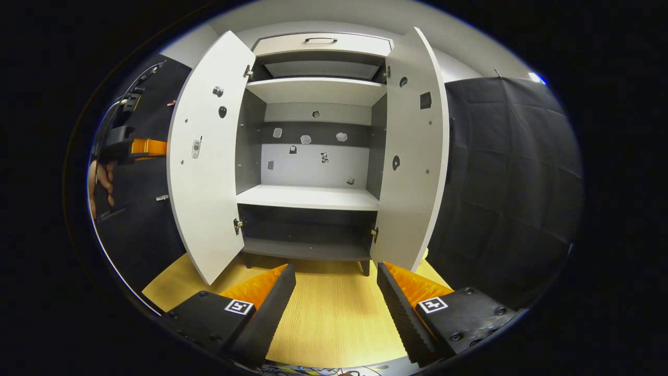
Q: i need the depth for the point at <467, 196>
Round it.
A: 80 cm
Q: What depth would a depth sensor at the camera report for the point at <382, 113>? Round it.
A: 50 cm
Q: Find the distance between the point at <286, 159> and the camera. Round it.
A: 68 cm
Q: Tell me how much more distant the point at <363, 303> is than the point at <405, 285>. Round it.
A: 31 cm
Q: Check: the point at <282, 71> nearer than 20 cm to camera? Reply YES or NO.
A: NO
Q: Guess how far the point at <303, 130> is from the lens. Round it.
A: 66 cm
